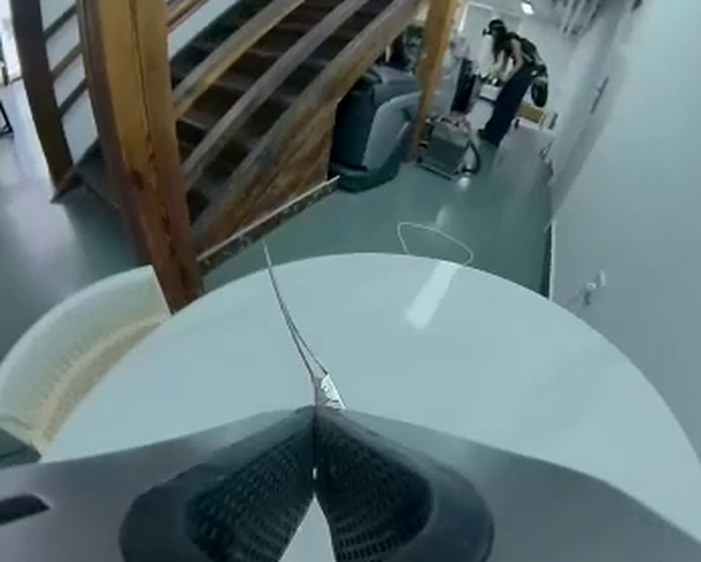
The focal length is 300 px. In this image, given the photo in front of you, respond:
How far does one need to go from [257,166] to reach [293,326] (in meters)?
1.126

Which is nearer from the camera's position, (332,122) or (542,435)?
(542,435)

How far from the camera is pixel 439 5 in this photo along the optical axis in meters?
1.548

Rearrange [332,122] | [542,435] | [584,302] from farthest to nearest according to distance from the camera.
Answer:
[332,122] → [584,302] → [542,435]

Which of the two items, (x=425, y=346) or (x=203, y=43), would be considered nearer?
(x=425, y=346)

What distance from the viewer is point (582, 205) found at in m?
1.455

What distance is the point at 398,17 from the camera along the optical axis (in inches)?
54.83

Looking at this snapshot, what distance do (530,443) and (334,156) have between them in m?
1.782

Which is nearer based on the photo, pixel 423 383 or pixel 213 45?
pixel 423 383

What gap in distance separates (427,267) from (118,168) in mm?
742

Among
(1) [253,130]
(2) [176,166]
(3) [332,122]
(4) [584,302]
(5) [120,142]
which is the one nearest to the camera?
(5) [120,142]

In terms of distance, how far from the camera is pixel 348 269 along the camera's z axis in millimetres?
292

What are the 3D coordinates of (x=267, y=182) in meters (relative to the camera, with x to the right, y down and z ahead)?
(-0.368, -0.439, 1.288)

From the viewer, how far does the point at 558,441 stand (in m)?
0.197

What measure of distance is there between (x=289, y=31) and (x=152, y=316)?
1867 mm

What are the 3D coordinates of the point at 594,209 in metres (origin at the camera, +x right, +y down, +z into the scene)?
(1.179, -0.324, 1.248)

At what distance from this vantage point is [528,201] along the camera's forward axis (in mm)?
2346

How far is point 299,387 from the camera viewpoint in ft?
0.669

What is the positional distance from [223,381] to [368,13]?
1949mm

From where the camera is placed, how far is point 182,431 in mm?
165

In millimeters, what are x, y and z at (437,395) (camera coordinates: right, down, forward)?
(64, 84, 216)

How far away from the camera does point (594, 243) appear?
109.7 centimetres

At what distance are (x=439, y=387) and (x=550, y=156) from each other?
4553 mm
